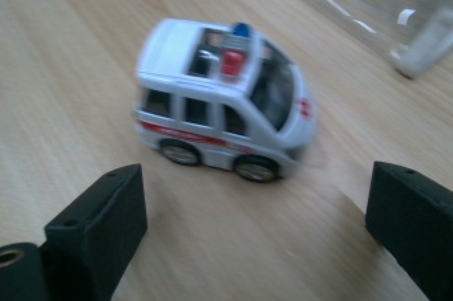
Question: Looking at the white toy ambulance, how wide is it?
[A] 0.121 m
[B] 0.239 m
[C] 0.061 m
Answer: C

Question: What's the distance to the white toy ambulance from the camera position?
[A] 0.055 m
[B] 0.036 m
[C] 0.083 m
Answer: C

